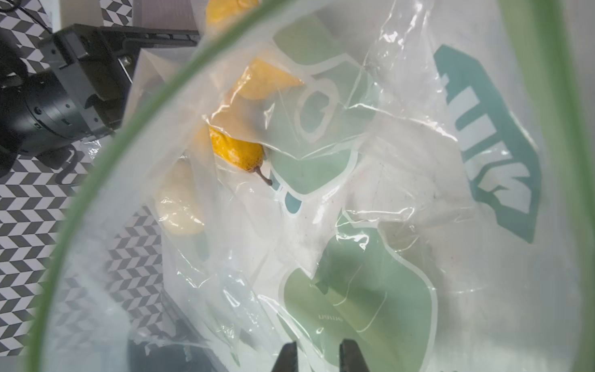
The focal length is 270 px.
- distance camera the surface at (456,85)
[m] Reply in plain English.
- The z-distance from the camera to the surface at (456,85) is 0.112 m.
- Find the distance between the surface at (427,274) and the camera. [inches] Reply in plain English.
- The z-distance from the camera to the surface at (427,274) is 4.9 in.
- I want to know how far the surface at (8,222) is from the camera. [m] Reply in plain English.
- The range from the camera to the surface at (8,222) is 0.547 m.
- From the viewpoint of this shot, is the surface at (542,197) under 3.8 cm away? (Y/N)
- N
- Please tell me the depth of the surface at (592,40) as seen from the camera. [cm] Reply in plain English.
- Seen from the camera, the surface at (592,40) lies at a depth of 8.4 cm.
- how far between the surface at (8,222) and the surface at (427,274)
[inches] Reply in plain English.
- The real-world distance between the surface at (8,222) and the surface at (427,274) is approximately 30.7 in.
